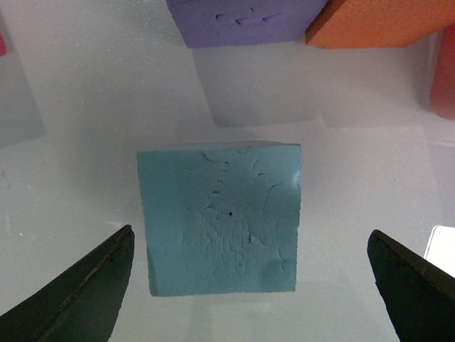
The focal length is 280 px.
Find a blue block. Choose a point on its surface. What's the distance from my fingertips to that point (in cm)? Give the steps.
Where the fingertips would meet: pixel (250, 238), depth ≈ 10.0 cm
Blue block: pixel (222, 203), depth ≈ 10.7 cm
Ahead = object depth - fingertip depth = 10.7 - 10.0 = 0.7 cm
Right of the fingertips ≈ -1.0 cm
Down from the fingertips ≈ -1.2 cm
Distance = sqrt(ahead^2 + right^2 + down^2) = sqrt(0.7^2 + (-1.0)^2 + (-1.2)^2) = 1.7 cm
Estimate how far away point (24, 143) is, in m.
0.163
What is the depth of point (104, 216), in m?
0.171
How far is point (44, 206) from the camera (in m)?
0.169
